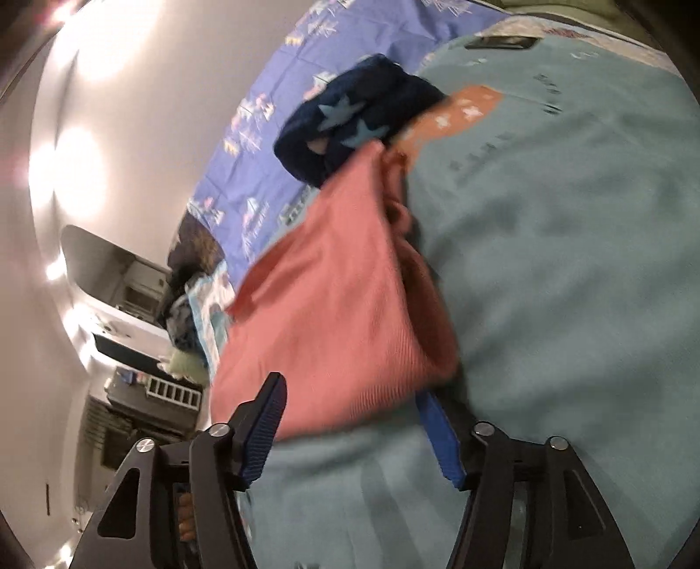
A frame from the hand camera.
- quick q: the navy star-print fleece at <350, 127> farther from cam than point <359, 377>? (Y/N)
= Y
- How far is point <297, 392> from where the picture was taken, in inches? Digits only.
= 6.2
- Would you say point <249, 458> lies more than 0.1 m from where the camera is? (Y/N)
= N
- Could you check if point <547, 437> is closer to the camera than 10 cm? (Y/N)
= Y
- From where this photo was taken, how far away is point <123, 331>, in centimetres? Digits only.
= 231.0
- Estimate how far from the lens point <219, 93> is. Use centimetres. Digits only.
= 83.1
